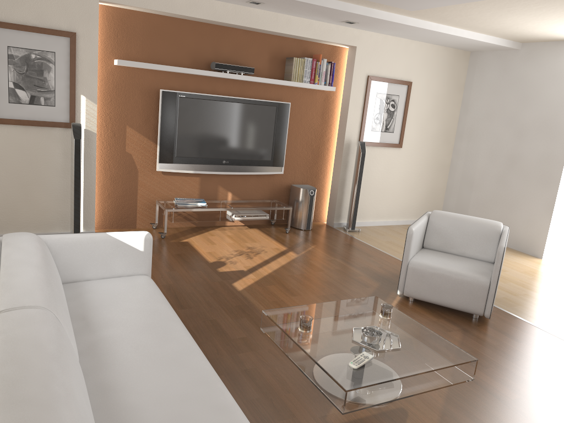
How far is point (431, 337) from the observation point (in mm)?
2904

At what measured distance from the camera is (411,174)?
6.95 metres

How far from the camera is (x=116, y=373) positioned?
2091 millimetres

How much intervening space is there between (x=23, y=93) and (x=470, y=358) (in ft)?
14.0

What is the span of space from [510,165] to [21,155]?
572cm

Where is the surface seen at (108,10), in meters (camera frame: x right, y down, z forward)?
(-1.73, -2.00, 4.85)

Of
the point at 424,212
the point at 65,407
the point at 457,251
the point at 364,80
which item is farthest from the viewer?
the point at 424,212

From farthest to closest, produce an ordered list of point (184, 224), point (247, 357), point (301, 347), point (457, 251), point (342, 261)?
point (184, 224)
point (342, 261)
point (457, 251)
point (247, 357)
point (301, 347)

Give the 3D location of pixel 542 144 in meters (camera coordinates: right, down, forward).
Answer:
(3.20, -0.83, 5.99)

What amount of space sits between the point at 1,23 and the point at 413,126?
496 centimetres

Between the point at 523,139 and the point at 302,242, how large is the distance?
3165mm

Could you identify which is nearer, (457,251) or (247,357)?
(247,357)

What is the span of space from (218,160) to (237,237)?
920 millimetres

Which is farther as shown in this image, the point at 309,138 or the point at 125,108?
the point at 309,138

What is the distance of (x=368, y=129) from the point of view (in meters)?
6.39

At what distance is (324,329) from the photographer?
2.87 m

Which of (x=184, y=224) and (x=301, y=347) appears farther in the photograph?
(x=184, y=224)

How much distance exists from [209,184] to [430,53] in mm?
3471

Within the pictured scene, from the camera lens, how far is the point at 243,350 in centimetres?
313

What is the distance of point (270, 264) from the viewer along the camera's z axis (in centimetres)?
481

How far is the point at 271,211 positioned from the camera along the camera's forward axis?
6308 millimetres

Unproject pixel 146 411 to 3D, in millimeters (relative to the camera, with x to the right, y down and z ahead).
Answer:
(-518, 764, 1864)

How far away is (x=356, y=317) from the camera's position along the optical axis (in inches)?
121
